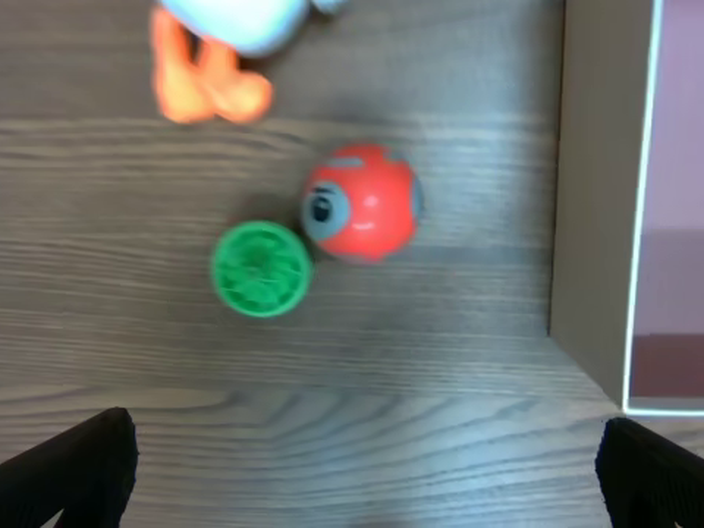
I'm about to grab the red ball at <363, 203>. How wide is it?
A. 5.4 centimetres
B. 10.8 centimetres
A

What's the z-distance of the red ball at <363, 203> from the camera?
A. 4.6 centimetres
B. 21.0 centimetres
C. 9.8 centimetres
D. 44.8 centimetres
B

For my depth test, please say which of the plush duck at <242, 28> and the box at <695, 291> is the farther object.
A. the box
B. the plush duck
A

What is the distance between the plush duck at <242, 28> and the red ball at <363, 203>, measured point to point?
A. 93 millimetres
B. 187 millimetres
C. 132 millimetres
A

